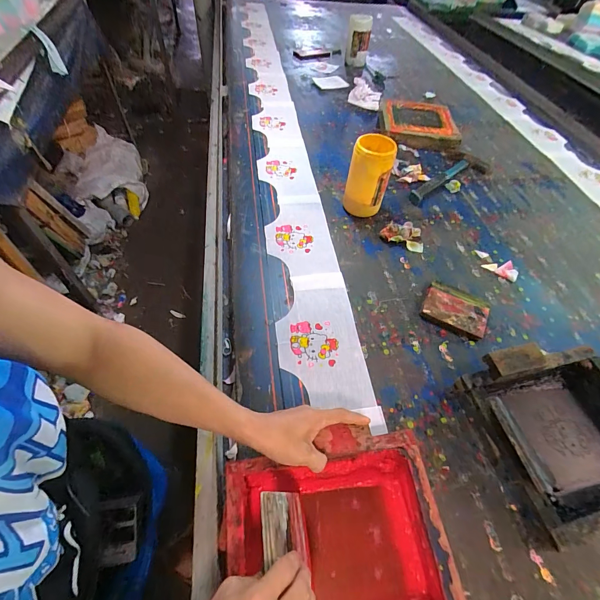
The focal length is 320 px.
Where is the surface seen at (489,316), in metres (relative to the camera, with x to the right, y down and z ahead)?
(0.376, 0.033, 0.640)

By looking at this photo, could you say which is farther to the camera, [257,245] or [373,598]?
[257,245]

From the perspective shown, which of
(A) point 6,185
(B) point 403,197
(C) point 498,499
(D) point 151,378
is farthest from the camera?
(A) point 6,185

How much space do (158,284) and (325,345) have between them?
4.678 ft

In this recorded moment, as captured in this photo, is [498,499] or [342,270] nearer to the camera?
[498,499]

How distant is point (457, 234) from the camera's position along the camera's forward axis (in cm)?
79.5

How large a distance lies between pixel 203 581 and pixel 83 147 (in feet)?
7.456

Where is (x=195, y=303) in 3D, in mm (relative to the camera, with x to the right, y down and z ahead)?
(-565, 20, 1740)

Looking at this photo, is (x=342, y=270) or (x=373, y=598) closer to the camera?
(x=373, y=598)

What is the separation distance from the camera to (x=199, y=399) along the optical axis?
1.300 ft

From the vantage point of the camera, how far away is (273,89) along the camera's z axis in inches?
47.79

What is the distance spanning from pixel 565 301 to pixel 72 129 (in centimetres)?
237.5

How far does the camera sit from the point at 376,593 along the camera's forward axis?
15.41 inches

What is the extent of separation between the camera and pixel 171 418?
0.408 m

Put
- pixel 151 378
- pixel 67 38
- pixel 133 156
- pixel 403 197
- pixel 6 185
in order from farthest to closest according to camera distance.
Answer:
pixel 133 156 → pixel 67 38 → pixel 6 185 → pixel 403 197 → pixel 151 378

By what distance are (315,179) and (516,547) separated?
0.848 m

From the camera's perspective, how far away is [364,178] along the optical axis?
738 mm

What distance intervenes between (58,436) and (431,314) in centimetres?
59.3

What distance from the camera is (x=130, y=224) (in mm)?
1946

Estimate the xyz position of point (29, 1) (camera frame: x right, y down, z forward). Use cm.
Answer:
(-98.7, -108.6, 117.6)

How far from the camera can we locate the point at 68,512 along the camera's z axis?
35.2cm

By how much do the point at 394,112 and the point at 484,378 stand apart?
928 millimetres

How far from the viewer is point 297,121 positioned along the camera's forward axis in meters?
1.060
